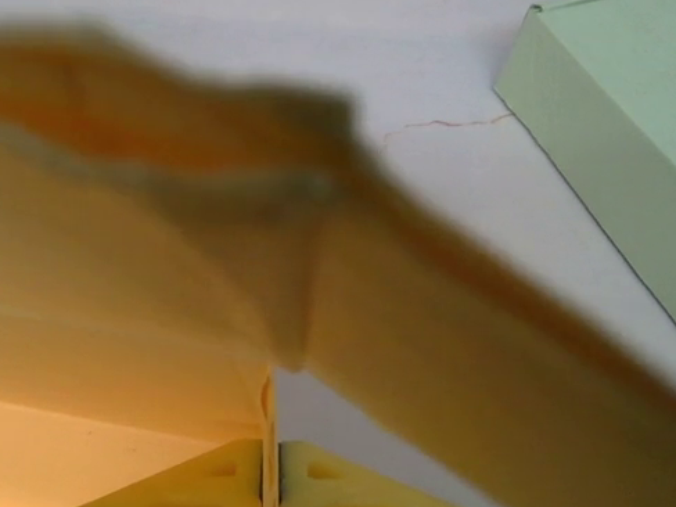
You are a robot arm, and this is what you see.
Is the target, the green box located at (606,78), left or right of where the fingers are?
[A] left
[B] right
[B]
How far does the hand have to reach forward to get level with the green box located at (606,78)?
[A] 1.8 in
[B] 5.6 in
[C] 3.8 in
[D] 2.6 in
[B]
